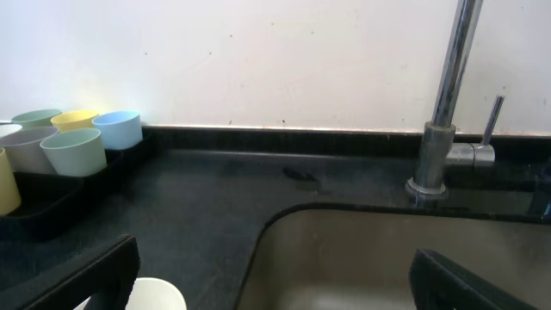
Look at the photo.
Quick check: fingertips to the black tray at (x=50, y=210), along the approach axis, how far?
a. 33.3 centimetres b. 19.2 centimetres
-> b. 19.2 centimetres
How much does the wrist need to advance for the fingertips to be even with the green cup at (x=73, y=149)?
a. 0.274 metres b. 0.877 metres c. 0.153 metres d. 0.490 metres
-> a. 0.274 metres
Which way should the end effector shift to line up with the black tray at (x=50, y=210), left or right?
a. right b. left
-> b. left
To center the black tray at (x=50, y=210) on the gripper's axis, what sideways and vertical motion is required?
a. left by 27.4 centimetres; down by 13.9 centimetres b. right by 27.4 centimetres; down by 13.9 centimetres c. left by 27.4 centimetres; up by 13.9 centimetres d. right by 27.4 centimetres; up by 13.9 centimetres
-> a. left by 27.4 centimetres; down by 13.9 centimetres
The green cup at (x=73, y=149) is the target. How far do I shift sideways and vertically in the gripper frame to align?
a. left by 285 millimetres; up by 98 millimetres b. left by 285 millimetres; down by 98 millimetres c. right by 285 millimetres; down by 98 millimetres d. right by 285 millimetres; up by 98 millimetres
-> b. left by 285 millimetres; down by 98 millimetres
